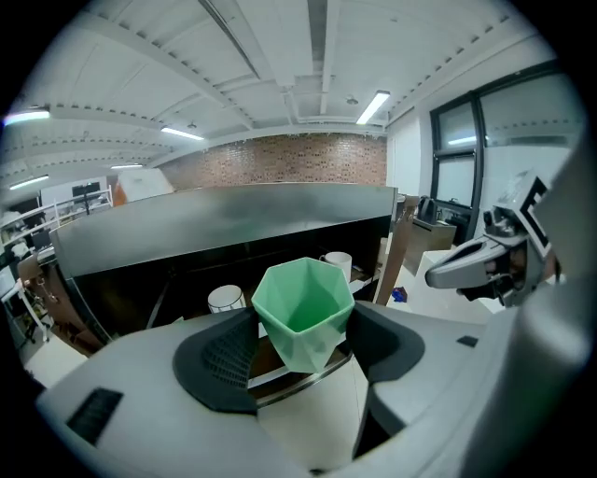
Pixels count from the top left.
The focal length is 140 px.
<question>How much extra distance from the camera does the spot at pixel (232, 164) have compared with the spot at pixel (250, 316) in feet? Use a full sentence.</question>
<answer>The difference in camera distance, the spot at pixel (232, 164) minus the spot at pixel (250, 316), is 10.3 ft.</answer>
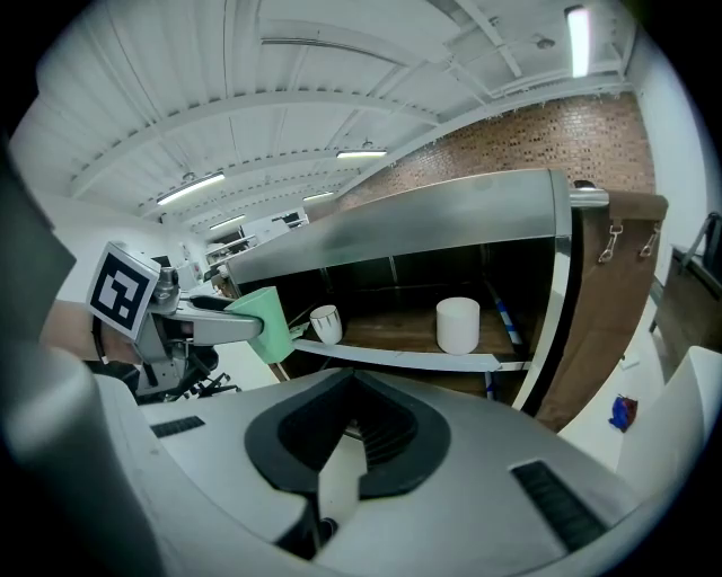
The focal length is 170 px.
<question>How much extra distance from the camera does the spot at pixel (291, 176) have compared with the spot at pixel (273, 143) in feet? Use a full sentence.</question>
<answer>The difference in camera distance, the spot at pixel (291, 176) minus the spot at pixel (273, 143), is 4.9 ft.</answer>
